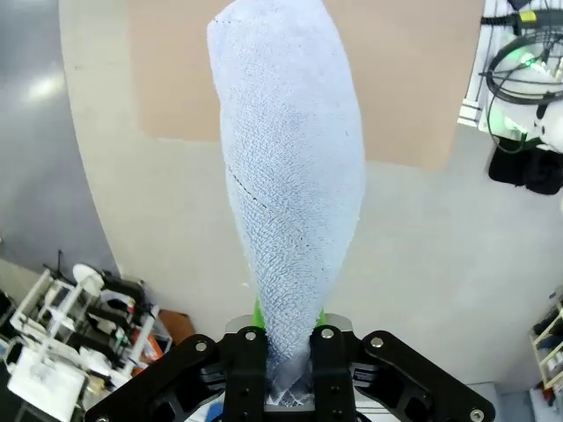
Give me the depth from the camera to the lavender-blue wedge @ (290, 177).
roughly 4.6 in
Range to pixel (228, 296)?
roughly 89.4 in
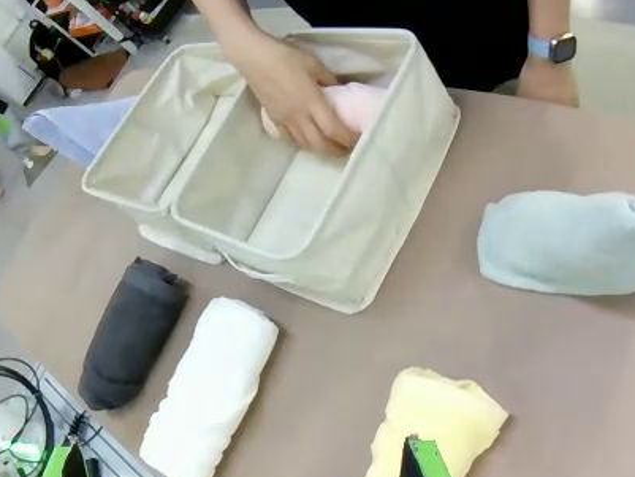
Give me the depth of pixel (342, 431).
roughly 22.2 in
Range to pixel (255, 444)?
roughly 23.8 in
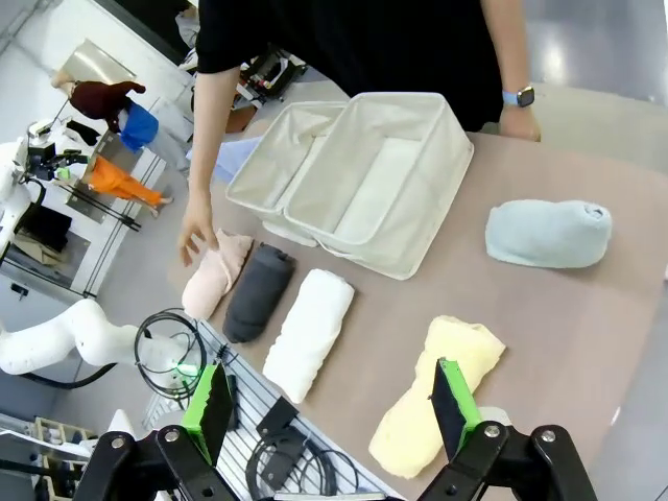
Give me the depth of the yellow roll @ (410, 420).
roughly 17.7 in
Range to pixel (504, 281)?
roughly 20.3 in
